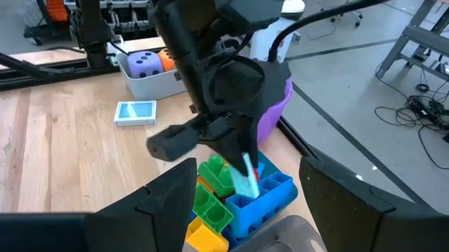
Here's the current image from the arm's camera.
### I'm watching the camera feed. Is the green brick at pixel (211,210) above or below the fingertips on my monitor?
below

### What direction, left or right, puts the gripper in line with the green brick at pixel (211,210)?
left

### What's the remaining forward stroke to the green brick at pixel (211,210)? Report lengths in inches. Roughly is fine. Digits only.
6

